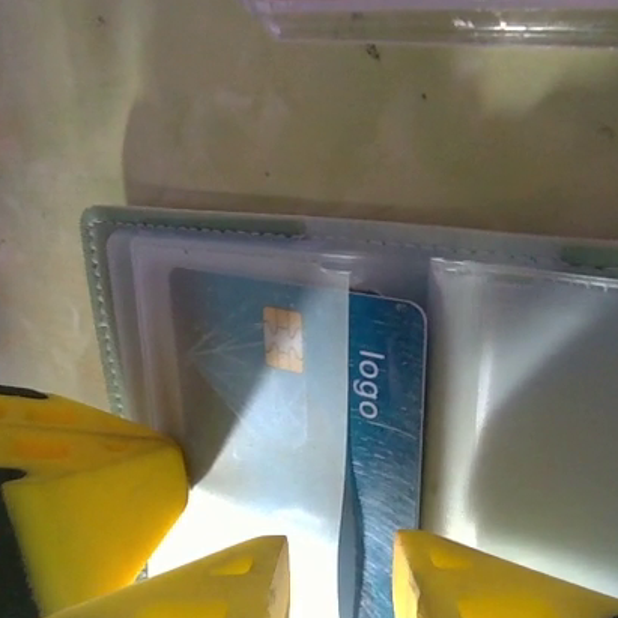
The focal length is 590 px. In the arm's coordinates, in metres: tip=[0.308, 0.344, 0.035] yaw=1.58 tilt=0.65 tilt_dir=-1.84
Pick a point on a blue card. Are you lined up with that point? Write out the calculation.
Blue card: pixel (372, 376)
Spot straight below the gripper: (379, 526)
Error right in the image ≈ -0.001 m
Error up in the image ≈ 0.028 m
Image right, in the arm's axes = (cos(yaw), sin(yaw)) = (cos(1.58), sin(1.58)) = (-0.009, 1.000)
Image up, in the arm's axes = (-sin(yaw), cos(yaw)) = (-1.000, -0.009)
Move = error right × image right + error up × image up = -0.001 × (-0.009, 1.000) + 0.028 × (-1.000, -0.009) = (-0.028, -0.001) m
Goal = tip + move = (0.308, 0.344) + (-0.028, -0.001) = (0.280, 0.343) m
Length of the move = √((-0.028)² + (-0.001)²) = 0.028 m
Lined up (within 0.02 m)? 0.028 ≥ 0.02, so no
